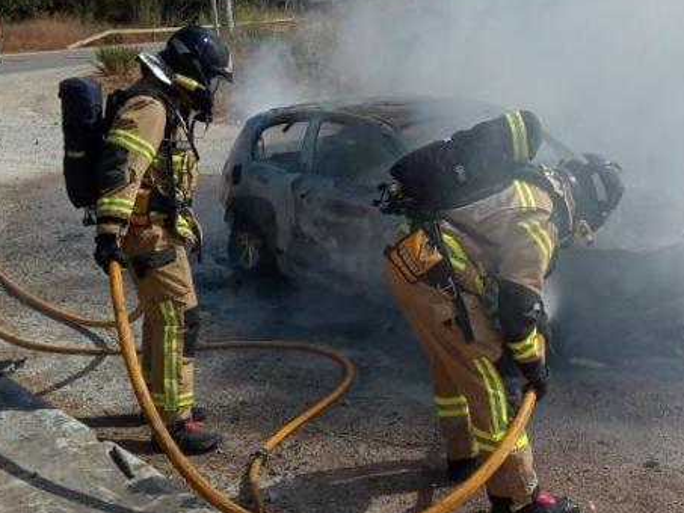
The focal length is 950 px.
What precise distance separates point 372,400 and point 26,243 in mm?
4489

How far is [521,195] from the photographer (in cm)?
341

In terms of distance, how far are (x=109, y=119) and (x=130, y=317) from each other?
4.91 ft

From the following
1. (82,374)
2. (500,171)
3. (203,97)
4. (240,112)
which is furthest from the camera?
(240,112)

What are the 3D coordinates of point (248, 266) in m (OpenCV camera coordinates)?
(-0.67, 0.07, 6.92)

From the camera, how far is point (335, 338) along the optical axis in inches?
227

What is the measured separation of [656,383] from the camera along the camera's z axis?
473 centimetres

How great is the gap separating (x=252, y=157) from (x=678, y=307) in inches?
124

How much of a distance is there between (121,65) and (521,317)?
14746 mm

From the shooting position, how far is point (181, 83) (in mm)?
4315

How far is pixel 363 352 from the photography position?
5475mm

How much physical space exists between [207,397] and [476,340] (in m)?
1.99

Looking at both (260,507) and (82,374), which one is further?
(82,374)

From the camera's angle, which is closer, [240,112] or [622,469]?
[622,469]

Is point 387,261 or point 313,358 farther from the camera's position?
point 313,358

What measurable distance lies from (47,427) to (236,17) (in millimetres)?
17932

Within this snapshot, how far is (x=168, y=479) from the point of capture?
3.69 m

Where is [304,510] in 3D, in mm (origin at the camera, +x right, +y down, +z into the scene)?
(-149, 1013, 3786)

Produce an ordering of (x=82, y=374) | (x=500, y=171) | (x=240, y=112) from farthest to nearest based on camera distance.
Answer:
(x=240, y=112), (x=82, y=374), (x=500, y=171)

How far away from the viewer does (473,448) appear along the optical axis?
3.88m

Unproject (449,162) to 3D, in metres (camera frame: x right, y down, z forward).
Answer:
(0.38, -0.33, 3.35)

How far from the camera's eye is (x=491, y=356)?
11.5 feet

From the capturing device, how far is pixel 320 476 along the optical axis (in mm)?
4058
